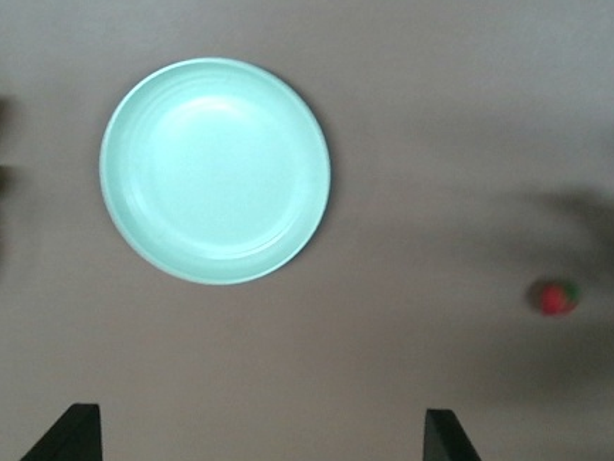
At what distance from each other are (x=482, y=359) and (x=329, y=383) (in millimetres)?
155

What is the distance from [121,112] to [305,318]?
0.834ft

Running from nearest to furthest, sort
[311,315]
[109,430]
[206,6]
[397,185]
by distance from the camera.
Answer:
1. [206,6]
2. [397,185]
3. [311,315]
4. [109,430]

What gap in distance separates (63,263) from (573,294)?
491 mm

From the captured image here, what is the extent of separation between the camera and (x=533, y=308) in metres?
0.530

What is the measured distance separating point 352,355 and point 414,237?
0.445 feet

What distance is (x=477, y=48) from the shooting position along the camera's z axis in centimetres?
46.0

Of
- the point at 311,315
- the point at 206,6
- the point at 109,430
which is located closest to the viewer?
the point at 206,6

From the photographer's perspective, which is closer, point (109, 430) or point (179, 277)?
point (179, 277)

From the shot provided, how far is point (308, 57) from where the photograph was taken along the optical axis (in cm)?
46.6

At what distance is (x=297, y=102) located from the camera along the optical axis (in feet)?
1.481

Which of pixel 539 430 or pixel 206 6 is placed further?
pixel 539 430

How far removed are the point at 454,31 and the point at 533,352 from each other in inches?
12.42

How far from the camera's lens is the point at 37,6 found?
18.06 inches

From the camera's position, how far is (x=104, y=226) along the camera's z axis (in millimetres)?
516

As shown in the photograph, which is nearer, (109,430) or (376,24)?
(376,24)

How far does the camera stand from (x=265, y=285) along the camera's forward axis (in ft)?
1.737

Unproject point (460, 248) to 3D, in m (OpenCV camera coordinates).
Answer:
(0.142, 0.017, 0.514)

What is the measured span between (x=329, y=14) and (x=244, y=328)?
0.301m

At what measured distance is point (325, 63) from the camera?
46.7 cm

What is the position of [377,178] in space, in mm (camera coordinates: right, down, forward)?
(63, -47, 495)

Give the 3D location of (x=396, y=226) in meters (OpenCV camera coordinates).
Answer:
(0.082, -0.004, 0.508)

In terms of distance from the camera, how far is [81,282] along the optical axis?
53.5 centimetres
